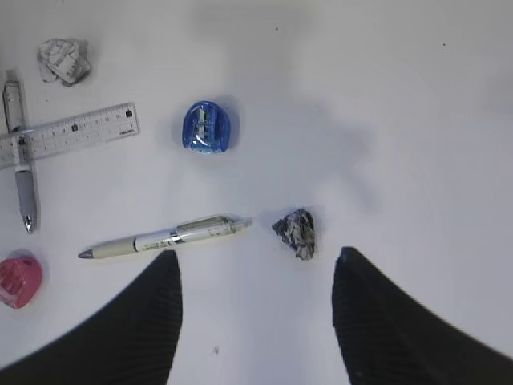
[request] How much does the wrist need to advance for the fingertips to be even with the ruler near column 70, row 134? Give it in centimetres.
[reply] 23.6 cm.
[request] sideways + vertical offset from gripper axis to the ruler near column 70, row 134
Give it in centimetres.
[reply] Left: 15.7 cm / down: 3.6 cm.
